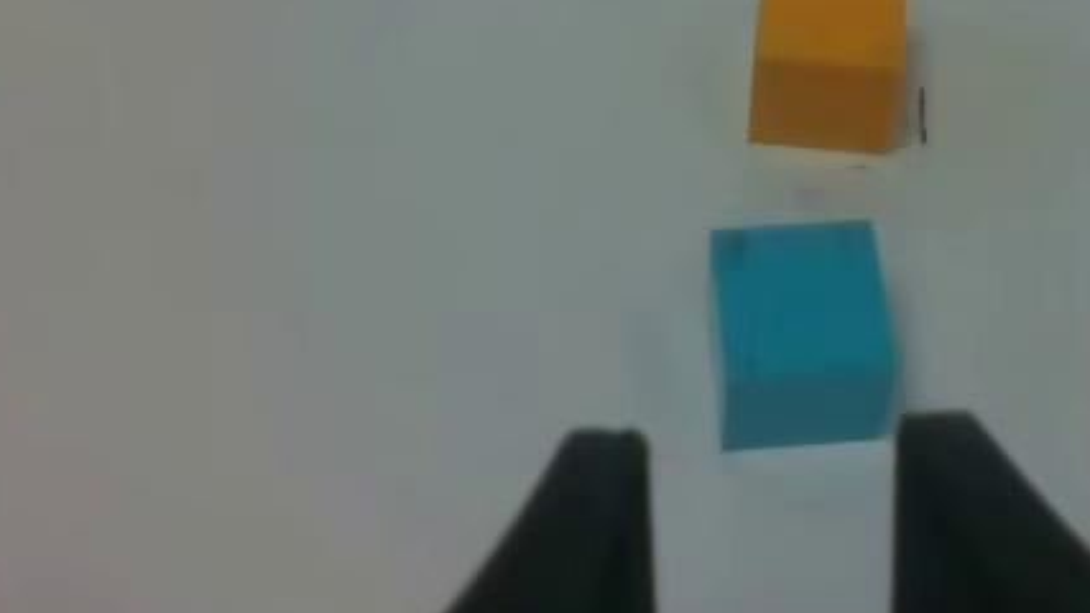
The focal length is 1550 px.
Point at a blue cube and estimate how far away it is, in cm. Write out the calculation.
Position in the image: (802, 333)
Opposite edges: (799, 226), (812, 443)
Apparent size = √((812 − 799)² + (443 − 226)²) = 217 px
Real size ≈ 5.2 cm
Depth = focal length × real size ÷ apparent size = 1550 × 5.2 ÷ 217 = 37.1 cm
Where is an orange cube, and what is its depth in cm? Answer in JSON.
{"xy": [833, 44], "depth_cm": 40.5}
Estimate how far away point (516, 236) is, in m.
0.411
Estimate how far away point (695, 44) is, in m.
0.455
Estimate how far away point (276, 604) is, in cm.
10.7
